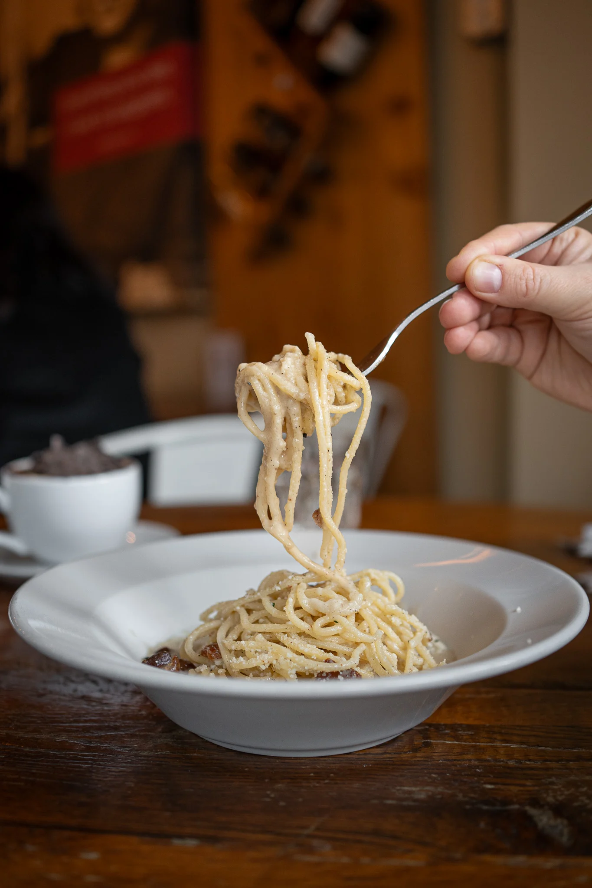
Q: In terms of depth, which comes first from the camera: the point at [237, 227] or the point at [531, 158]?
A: the point at [531, 158]
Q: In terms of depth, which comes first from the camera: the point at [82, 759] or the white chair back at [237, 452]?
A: the point at [82, 759]
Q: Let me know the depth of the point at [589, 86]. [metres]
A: 1.74 m
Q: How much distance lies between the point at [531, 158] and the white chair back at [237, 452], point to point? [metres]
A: 0.62 m
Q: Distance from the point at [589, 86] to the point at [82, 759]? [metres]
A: 1.26 m
